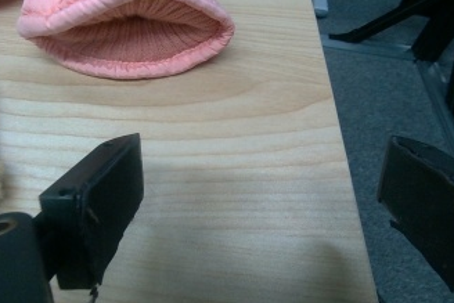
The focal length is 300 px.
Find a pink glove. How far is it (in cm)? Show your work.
Pixel: (123, 24)
Opposite edges: (18, 25), (233, 25)
Apparent size = 233 - 18 = 215 px
True size ≈ 9.9 cm
Depth = focal length * true size / apparent size = 300 * 9.9 / 215 = 13.8 cm
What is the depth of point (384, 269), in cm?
70.9
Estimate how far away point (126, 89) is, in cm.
15.4
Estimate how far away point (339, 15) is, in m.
1.33
